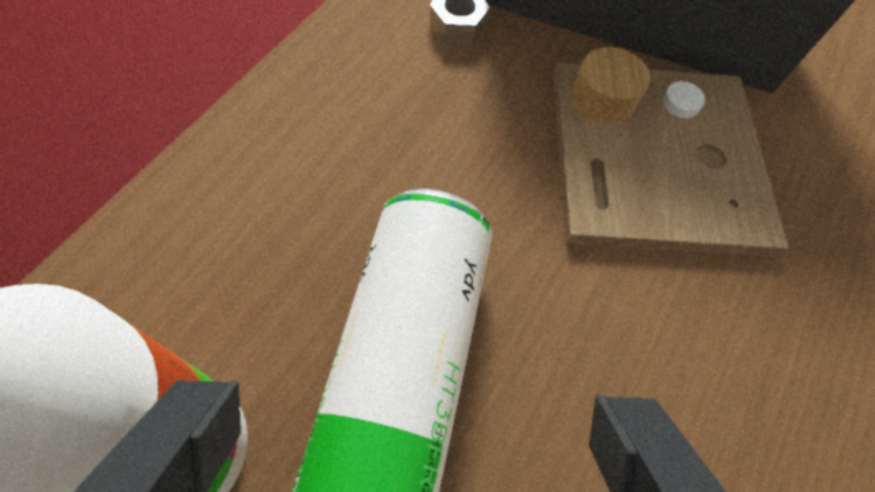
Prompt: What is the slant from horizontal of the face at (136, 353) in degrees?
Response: 90 deg

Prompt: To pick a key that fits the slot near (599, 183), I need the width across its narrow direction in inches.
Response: 0.3 inches

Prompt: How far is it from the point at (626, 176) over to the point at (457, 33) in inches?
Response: 5.5 inches

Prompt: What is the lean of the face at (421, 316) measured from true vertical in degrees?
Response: 79 deg

